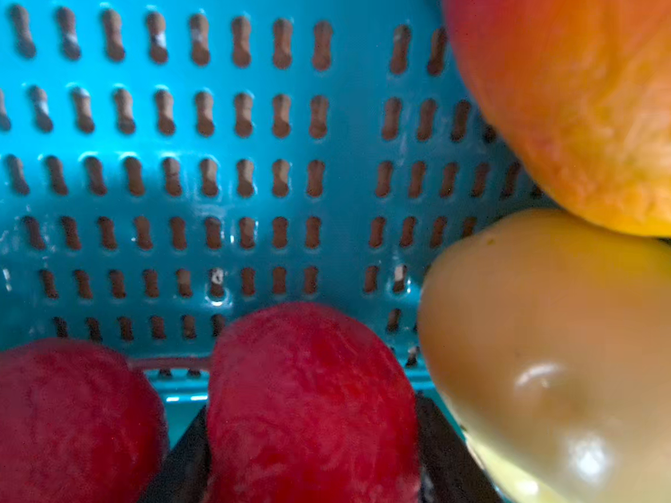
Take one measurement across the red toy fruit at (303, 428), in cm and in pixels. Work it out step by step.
Physical span ~ 4.0 cm
Opposite edges: (207, 428), (416, 428)
Span in pixels = 416 - 207 = 209 px
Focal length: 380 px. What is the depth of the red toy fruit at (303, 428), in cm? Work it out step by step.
Depth = focal length * physical span / span in pixels = 380 * 4.0 / 209 = 7.3 cm
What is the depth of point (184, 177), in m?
0.097
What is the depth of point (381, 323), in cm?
12.3
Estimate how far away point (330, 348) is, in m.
0.077
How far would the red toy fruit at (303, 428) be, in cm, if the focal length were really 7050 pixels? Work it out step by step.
Depth = focal length * physical span / span in pixels = 7050 * 4.0 / 209 = 134.9 cm
